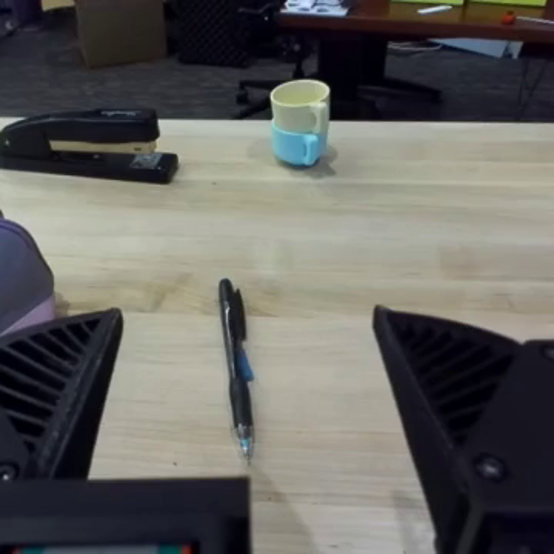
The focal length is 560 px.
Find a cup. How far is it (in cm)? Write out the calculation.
Position in the image: (300, 97)
Edges: (271, 106), (328, 106)
Span in the image = 328 - 271 = 57 px
Physical span ≈ 5.4 cm
Distance = focal length × physical span / span in the image = 560 × 5.4 / 57 = 53.1 cm
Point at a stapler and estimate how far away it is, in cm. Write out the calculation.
Position in the image: (96, 143)
Edges: (86, 111), (86, 176)
Span in the image = 176 - 111 = 65 px
Physical span ≈ 6.2 cm
Distance = focal length × physical span / span in the image = 560 × 6.2 / 65 = 53.4 cm
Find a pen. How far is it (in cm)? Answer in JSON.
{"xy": [231, 305], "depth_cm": 39.7}
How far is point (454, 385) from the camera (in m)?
0.137
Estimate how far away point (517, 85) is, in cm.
282.3
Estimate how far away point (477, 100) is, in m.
2.690
